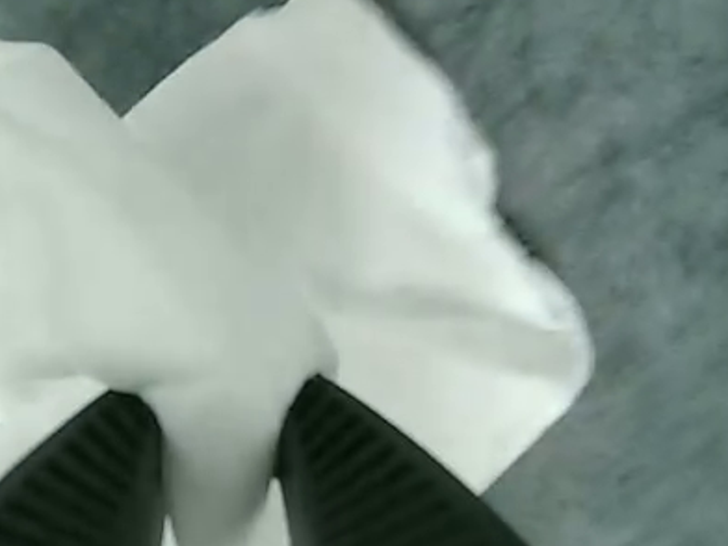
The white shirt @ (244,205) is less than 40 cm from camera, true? Yes.
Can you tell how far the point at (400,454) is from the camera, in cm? 10.4 cm.
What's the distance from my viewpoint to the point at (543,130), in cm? 20.5 cm.
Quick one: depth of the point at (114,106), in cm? 19.9 cm.
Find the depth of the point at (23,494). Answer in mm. 92 mm.
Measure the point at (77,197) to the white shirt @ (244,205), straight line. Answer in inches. 2.0 in.
